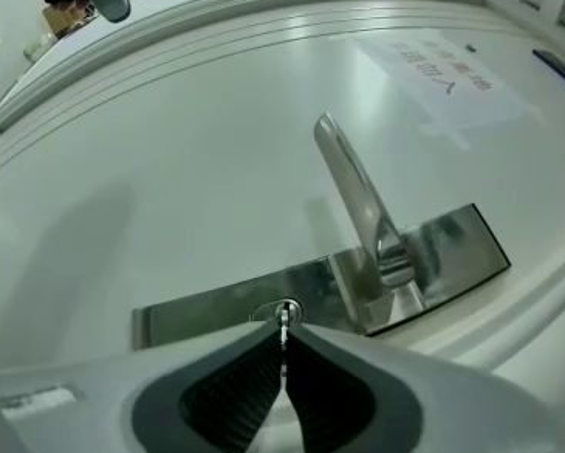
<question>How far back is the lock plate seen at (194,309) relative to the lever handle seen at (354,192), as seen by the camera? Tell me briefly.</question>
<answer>Depth difference is 0.040 m.</answer>
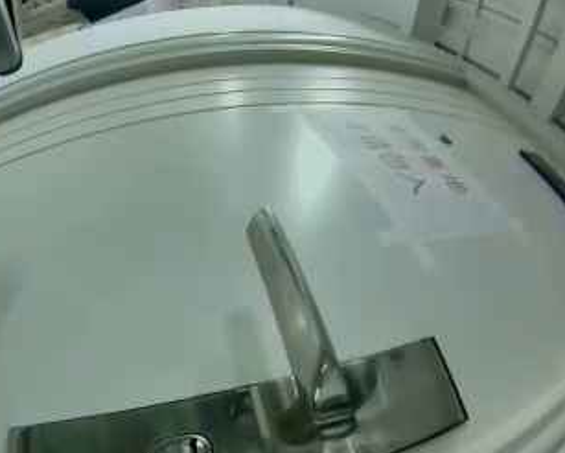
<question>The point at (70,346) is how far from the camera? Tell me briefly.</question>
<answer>It's roughly 0.152 m from the lens.</answer>
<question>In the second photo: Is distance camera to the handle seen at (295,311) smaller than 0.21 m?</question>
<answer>yes</answer>
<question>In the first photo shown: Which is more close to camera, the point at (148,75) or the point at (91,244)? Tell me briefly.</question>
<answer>It looks like the point at (91,244) is nearer.</answer>
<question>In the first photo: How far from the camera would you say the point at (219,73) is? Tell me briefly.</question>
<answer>I'd say 0.355 m.</answer>
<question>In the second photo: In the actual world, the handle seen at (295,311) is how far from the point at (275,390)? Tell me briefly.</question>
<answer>The distance is about 0.064 m.</answer>
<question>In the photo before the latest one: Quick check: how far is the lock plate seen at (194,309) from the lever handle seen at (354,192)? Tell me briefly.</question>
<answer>That's roughly 0.149 m.</answer>
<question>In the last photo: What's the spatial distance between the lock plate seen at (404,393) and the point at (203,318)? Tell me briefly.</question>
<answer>~0.154 m</answer>
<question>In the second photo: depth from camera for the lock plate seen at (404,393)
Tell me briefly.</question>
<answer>That's 0.173 m.</answer>
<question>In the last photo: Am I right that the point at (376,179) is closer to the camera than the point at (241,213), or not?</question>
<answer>no</answer>
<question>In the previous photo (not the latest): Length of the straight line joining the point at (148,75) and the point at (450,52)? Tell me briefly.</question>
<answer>0.643 m</answer>
